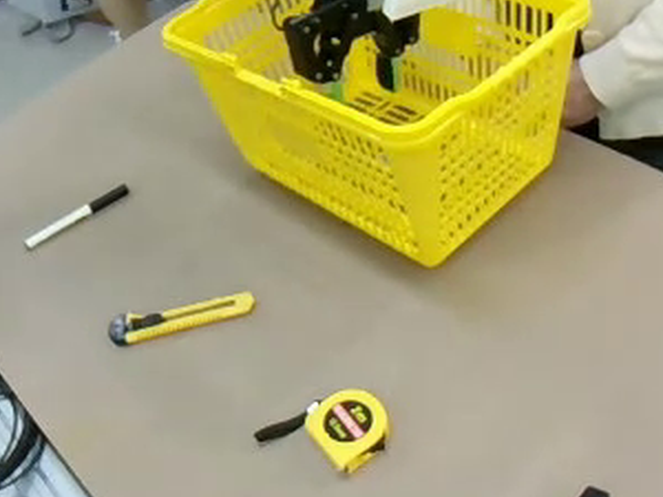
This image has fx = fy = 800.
**Question:** what is distance of the floor near x=74, y=80 to the camera
Reply in plain English.
**Answer:** Its depth is about 114.6 cm.

**Question:** what depth is the spot at x=171, y=286 at
Reply in plain English.
**Answer:** About 78.5 cm from the camera.

**Question:** Can you tell if the basket near x=438, y=146 is more than 100 cm away from the camera?
**Answer:** no

**Question:** Find the real distance, not the image one, between the basket near x=438, y=146 and the floor near x=74, y=80. Reply in plain English.
**Answer:** I'd say 74.2 cm.

**Question:** Estimate the distance that separates the spot at x=555, y=471 and the spot at x=171, y=286. Reply in plain English.
**Answer:** Somewhere around 41.5 cm.

**Question:** Say the depth of the spot at x=405, y=378. Reply in plain English.
**Answer:** It's roughly 65.1 cm from the lens.

**Question:** which of the spot at x=303, y=266 and the spot at x=23, y=76 does the camera see from farther away
Reply in plain English.
**Answer:** The spot at x=23, y=76 lies farther out.

**Question:** What is the depth separation between the spot at x=555, y=471 and the spot at x=180, y=250, the farther of the two? Reply in plain English.
**Answer:** It's 25.9 cm farther away.

